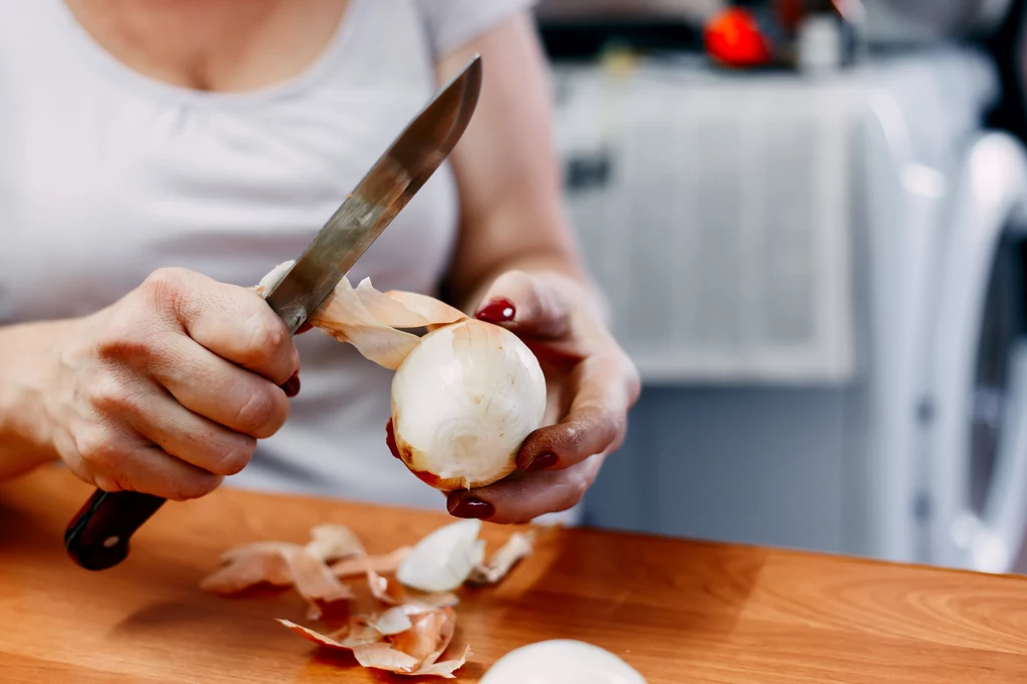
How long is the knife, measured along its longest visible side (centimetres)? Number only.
28.0
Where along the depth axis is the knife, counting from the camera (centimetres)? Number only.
64.9
